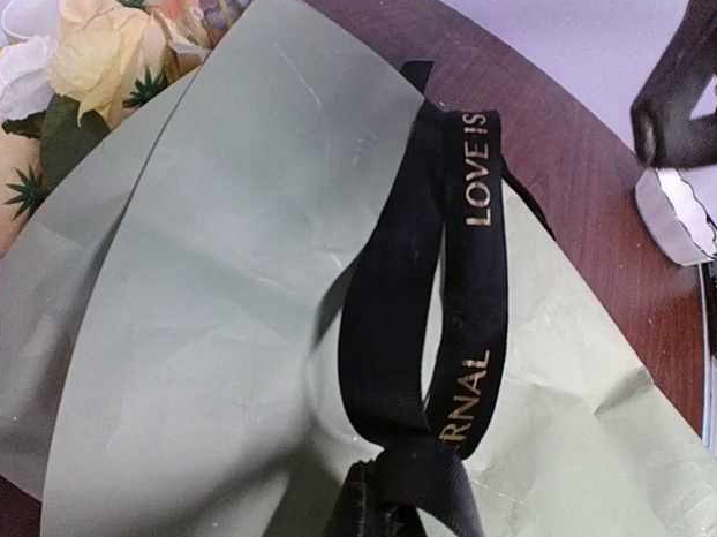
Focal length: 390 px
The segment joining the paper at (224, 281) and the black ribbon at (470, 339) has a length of 8.6 cm.
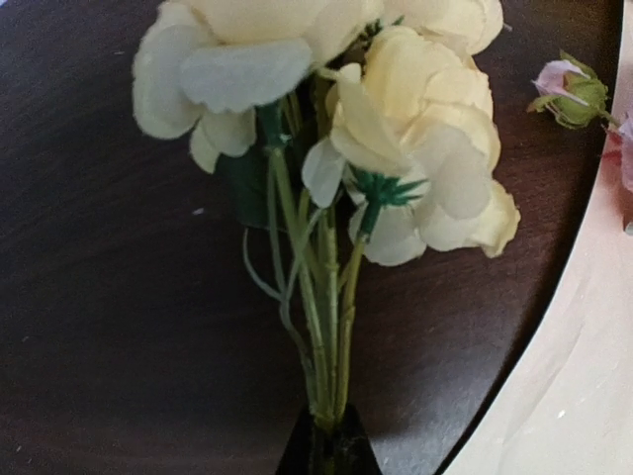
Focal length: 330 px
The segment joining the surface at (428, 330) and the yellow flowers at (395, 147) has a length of 7.7 cm.
